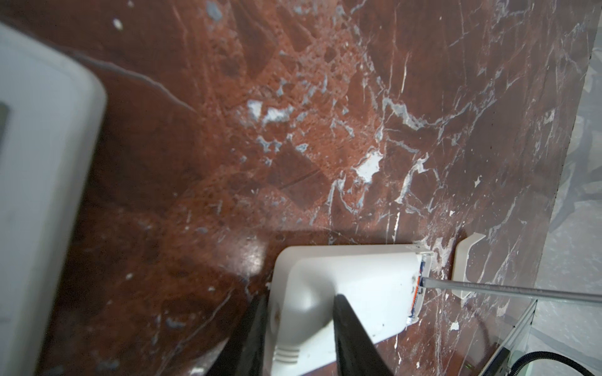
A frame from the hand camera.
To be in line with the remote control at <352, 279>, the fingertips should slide 2.6 cm to the right.
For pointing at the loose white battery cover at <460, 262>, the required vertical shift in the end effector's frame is down.
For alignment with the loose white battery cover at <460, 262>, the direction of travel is right.
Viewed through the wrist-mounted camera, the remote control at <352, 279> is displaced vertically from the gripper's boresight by 0.4 cm up.
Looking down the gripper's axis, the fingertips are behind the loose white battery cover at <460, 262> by 8.4 cm.
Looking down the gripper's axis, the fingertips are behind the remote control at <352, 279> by 1.1 cm.
